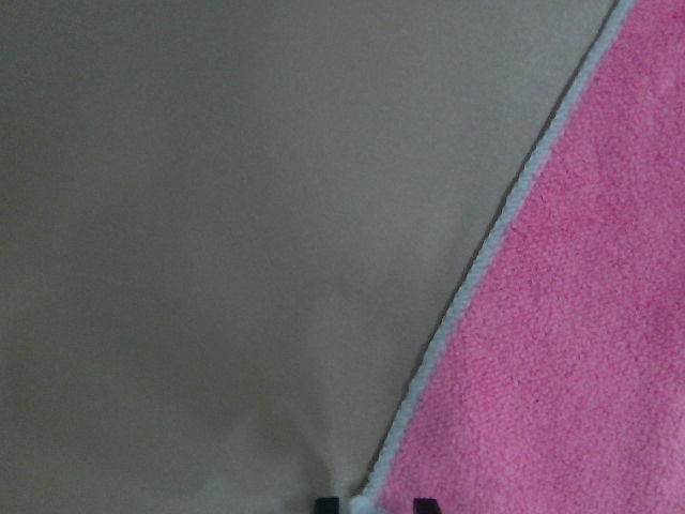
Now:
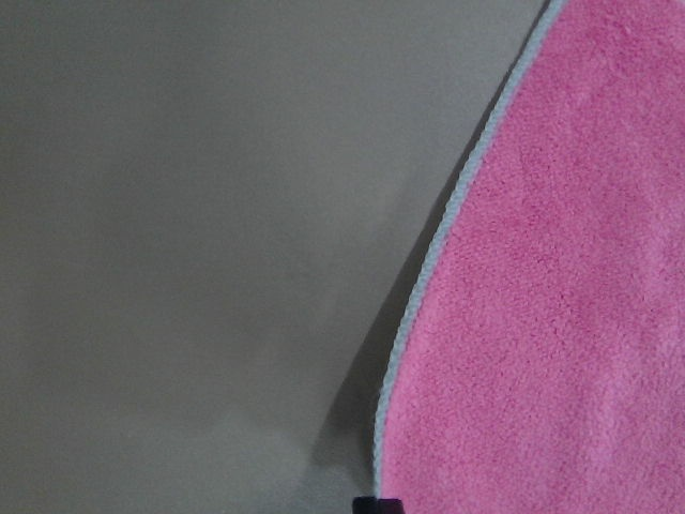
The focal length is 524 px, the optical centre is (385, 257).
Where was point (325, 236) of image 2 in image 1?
[364, 258]
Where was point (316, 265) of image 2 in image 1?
[352, 293]
